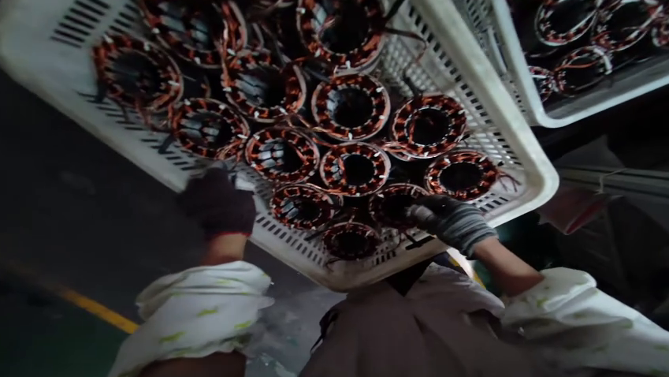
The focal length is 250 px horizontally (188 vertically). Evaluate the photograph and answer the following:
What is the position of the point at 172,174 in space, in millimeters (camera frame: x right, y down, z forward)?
(-229, -19, 400)

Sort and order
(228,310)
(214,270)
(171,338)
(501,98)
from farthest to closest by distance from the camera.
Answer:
(501,98), (214,270), (228,310), (171,338)

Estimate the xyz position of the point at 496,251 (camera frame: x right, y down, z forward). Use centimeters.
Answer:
(19.5, 9.8, 26.8)

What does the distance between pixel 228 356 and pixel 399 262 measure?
0.279 meters

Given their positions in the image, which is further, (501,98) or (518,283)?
(501,98)

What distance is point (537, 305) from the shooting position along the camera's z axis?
206 millimetres

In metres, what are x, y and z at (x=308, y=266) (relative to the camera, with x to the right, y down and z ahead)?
(-0.047, 0.181, 0.419)

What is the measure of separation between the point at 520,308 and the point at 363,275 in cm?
24.5

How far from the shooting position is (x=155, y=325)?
20.6 cm

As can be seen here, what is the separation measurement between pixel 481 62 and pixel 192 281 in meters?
0.430

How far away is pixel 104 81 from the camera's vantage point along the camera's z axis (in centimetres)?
43.0

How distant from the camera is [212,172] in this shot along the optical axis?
387 millimetres

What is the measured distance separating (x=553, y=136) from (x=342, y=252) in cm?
85.6

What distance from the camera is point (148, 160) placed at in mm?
395

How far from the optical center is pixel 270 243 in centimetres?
41.5

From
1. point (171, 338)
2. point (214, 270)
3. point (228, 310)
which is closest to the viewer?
point (171, 338)

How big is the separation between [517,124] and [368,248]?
1.120 ft

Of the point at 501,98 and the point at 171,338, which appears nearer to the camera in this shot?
the point at 171,338

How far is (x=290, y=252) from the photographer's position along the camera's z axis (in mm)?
423

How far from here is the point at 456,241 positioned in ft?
0.972

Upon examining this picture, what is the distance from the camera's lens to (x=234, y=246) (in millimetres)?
330

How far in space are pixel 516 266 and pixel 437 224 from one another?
0.376 feet
